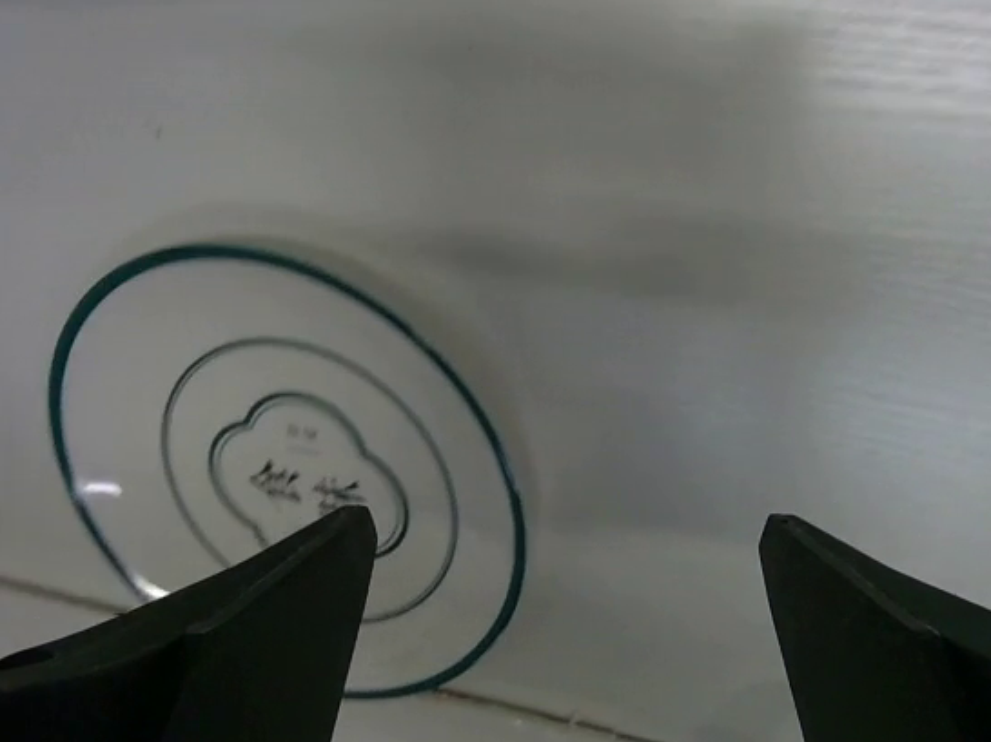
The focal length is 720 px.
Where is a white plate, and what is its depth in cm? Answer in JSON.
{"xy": [238, 396], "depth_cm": 24.8}
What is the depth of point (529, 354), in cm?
21.8
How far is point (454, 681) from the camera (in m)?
0.287
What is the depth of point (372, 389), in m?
0.235
